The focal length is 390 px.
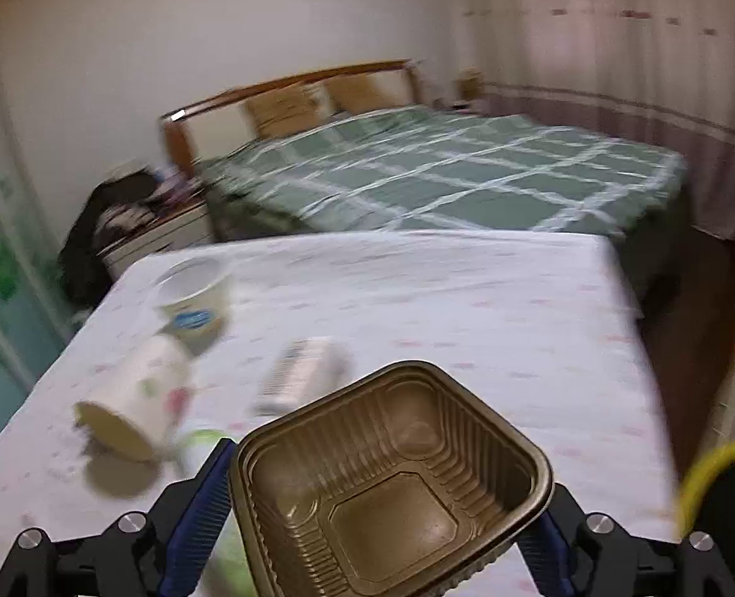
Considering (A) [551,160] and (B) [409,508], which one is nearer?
(B) [409,508]

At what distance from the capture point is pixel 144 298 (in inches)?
17.74

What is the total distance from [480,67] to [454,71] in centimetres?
28.1

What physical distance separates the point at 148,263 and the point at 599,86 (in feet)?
9.806

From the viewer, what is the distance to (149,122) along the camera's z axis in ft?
6.125

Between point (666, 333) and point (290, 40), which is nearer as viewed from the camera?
point (666, 333)

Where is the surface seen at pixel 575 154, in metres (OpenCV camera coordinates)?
(0.855, -0.624, 1.371)

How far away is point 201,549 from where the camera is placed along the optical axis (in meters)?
0.073

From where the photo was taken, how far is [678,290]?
1.520m

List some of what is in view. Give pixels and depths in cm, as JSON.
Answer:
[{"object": "brown plastic tray", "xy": [394, 501], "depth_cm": 9.7}, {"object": "desk", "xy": [495, 324], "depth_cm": 30.0}]

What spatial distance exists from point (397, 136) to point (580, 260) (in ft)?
6.154

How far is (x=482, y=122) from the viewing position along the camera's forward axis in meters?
2.012

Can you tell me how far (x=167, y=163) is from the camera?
2.028 meters

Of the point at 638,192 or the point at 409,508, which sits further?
the point at 638,192

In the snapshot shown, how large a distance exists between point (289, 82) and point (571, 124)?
6.759 ft

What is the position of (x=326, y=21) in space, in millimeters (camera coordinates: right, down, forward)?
(-283, -2004, 2249)

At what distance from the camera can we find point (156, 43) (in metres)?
1.693

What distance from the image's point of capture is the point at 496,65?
8.906 feet
